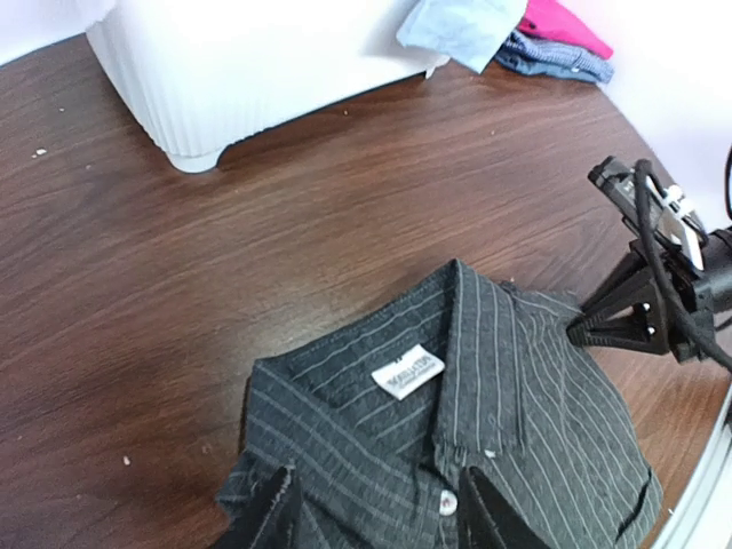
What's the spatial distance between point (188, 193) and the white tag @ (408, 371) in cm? 18.0 cm
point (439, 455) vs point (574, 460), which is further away Point (574, 460)
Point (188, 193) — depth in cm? 23.1 cm
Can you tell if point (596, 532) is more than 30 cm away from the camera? No
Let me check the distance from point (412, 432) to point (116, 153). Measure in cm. 27.2 cm
